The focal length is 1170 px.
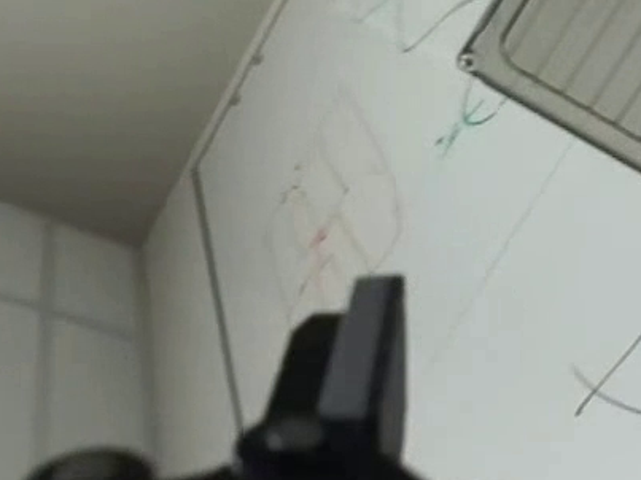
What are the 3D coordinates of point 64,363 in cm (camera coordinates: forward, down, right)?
(223.8, 22.2, -45.7)

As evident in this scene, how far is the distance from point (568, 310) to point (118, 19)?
1.53 m

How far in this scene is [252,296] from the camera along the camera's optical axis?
6.474 ft

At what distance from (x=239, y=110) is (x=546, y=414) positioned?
145.3cm

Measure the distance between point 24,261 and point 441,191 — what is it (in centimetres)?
122.9

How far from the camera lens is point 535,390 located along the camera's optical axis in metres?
1.13

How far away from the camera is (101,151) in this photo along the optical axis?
2.55 m

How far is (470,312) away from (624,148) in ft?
2.93

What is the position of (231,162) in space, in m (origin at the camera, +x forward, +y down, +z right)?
(2.351, -0.154, -0.170)

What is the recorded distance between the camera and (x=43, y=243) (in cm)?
253.4

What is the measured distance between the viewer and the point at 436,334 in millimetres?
1352

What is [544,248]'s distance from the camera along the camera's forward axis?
1.19m

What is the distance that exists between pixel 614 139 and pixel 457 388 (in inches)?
34.55

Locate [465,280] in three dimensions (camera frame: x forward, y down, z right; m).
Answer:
(1.328, 0.046, 0.166)

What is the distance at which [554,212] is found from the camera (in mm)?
1204

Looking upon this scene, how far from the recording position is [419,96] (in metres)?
1.63

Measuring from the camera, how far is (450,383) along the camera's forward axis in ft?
4.21

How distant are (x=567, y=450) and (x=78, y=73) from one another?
165.9 cm
